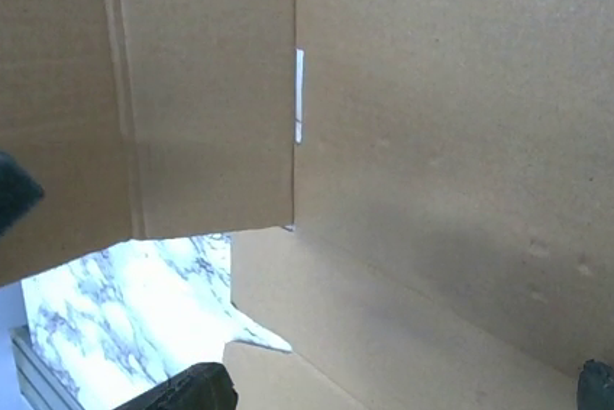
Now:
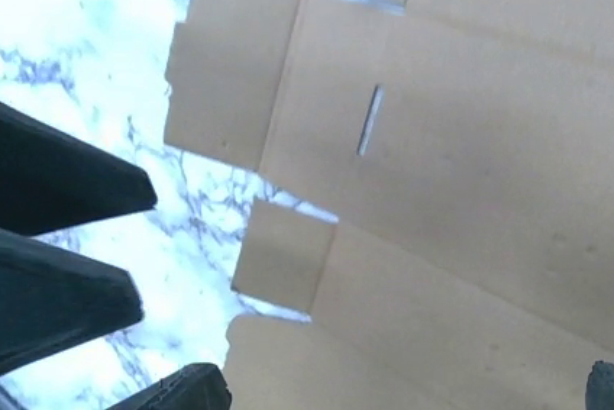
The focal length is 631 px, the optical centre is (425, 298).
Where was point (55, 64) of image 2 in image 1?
hidden
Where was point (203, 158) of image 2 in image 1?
hidden
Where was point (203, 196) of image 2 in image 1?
hidden
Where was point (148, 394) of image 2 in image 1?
on the gripper
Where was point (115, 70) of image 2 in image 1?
hidden
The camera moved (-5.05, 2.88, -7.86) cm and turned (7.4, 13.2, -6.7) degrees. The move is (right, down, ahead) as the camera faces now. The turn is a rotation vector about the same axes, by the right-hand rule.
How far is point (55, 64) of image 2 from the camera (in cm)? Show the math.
In image 1: hidden, so can't triangulate
Estimated depth ≈ 39.9 cm
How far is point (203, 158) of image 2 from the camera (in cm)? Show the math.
In image 1: hidden, so can't triangulate
Estimated depth ≈ 32.9 cm
